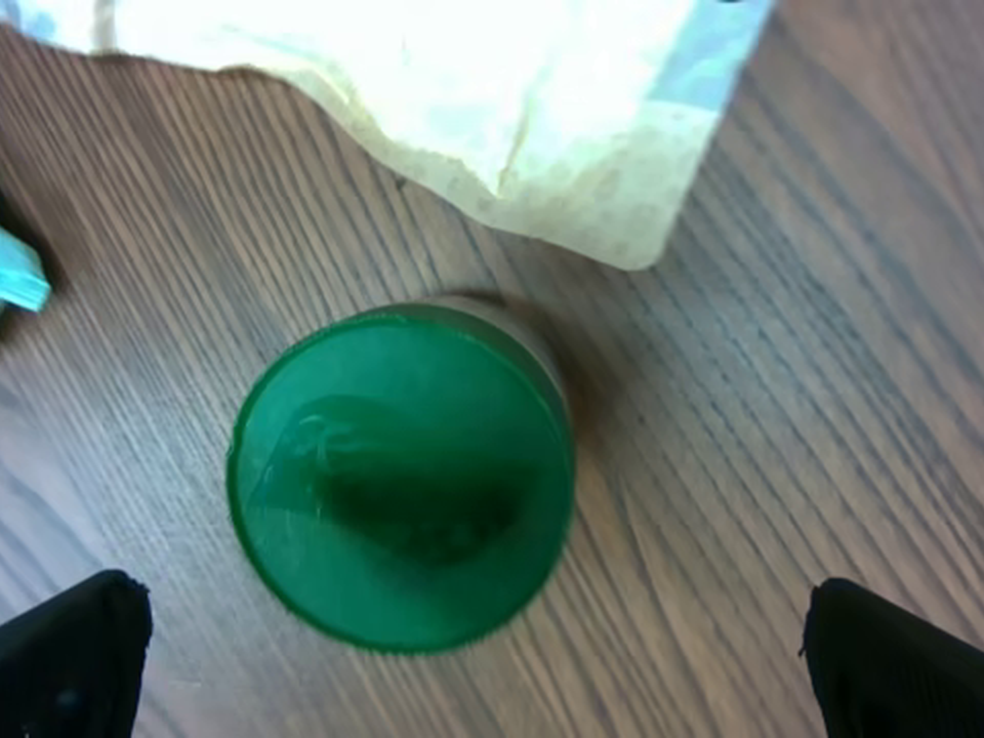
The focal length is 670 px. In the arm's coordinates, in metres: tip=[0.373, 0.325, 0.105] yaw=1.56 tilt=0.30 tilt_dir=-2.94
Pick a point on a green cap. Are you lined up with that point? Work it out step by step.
Green cap: at (402, 452)
Going straight down, the gripper lands at: (500, 533)
Offset right in the picture ≈ -0.018 m
Offset up in the picture ≈ 0.015 m
Picture right, in the arm's axes = (cos(yaw), sin(yaw)) = (cos(1.56), sin(1.56)) = (0.011, 1.000)
Picture up, in the arm's axes = (-sin(yaw), cos(yaw)) = (-1.000, 0.011)
Move = offset right × picture right + offset up × picture up = -0.018 × (0.011, 1.000) + 0.015 × (-1.000, 0.011) = (-0.015, -0.018) m
New position = tip + move = (0.373, 0.325) + (-0.015, -0.018) = (0.358, 0.307) m
Distance to move = √((-0.015)² + (-0.018)²) = 0.023 m
Lined up (within 0.02 m)? 0.023 ≥ 0.02, so no
